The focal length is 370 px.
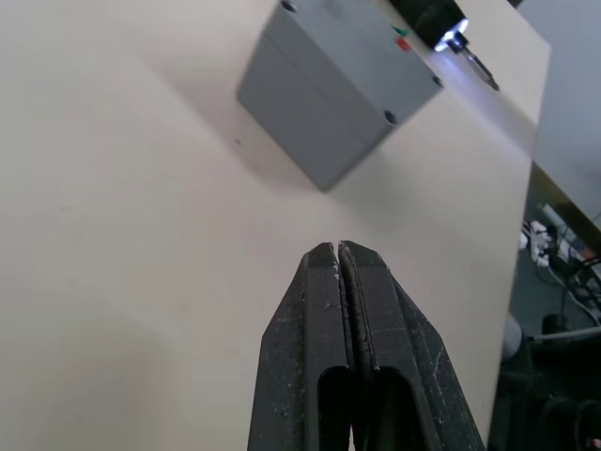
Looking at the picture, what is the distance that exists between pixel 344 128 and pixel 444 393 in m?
0.131

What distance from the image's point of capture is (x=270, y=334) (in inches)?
2.69

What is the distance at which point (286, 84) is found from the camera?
17.1 cm

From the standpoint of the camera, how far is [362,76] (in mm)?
160

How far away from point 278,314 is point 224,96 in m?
0.147

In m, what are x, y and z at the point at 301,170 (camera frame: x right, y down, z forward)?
(0.000, -0.028, 0.194)

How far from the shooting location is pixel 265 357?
0.064 meters

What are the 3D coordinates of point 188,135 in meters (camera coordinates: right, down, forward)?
(-0.051, -0.040, 0.167)

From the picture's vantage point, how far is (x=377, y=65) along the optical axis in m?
0.171

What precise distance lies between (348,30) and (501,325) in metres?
0.180

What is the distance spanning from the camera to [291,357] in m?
0.063

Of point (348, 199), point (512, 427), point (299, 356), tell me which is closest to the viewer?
point (299, 356)

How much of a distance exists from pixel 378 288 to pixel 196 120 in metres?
0.135

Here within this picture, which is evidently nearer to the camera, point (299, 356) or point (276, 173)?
point (299, 356)

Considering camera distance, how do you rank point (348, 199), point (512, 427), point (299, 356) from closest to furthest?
point (299, 356)
point (348, 199)
point (512, 427)

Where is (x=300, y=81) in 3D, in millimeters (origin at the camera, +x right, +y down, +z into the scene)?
(0, -65, 167)

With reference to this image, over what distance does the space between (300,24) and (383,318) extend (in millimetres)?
135

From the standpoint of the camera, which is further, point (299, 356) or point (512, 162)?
point (512, 162)

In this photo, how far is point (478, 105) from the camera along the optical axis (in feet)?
1.094

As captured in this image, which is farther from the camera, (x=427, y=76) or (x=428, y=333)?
(x=427, y=76)

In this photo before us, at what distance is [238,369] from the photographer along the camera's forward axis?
4.94 inches

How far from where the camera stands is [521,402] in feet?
1.031

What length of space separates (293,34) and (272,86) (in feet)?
0.088
